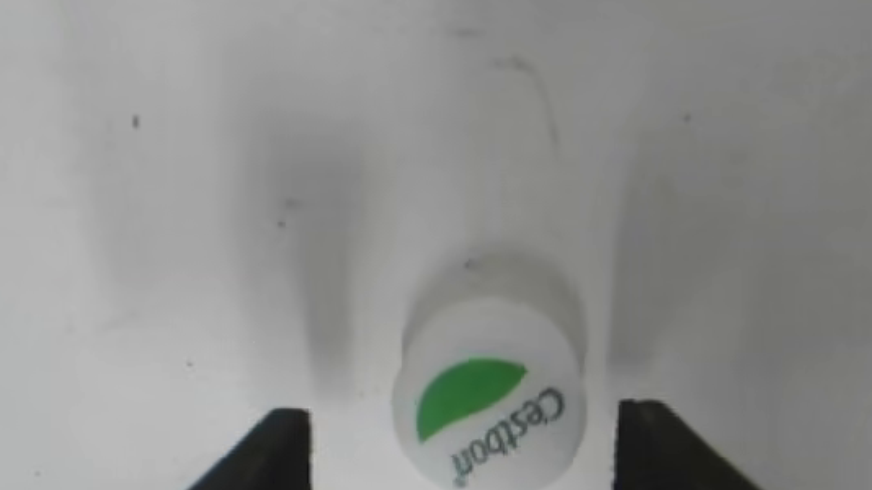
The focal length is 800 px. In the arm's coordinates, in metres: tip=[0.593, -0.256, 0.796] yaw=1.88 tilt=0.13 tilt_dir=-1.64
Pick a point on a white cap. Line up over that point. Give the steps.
White cap: pixel (489, 399)
Spot straight below the gripper: (465, 457)
Offset right in the picture ≈ 0.003 m
Offset up in the picture ≈ 0.010 m
Picture right, in the arm's axes = (cos(yaw), sin(yaw)) = (cos(1.88), sin(1.88)) = (-0.304, 0.953)
Picture up, in the arm's axes = (-sin(yaw), cos(yaw)) = (-0.953, -0.304)
Move = offset right × picture right + offset up × picture up = 0.003 × (-0.304, 0.953) + 0.010 × (-0.953, -0.304) = (-0.010, 0.000) m
Target = tip + move = (0.593, -0.256) + (-0.010, 0.000) = (0.583, -0.256) m
Distance to move = √((-0.010)² + 0.000²) = 0.010 m
Lined up already (within 0.02 m)? 0.010 < 0.02, so yes
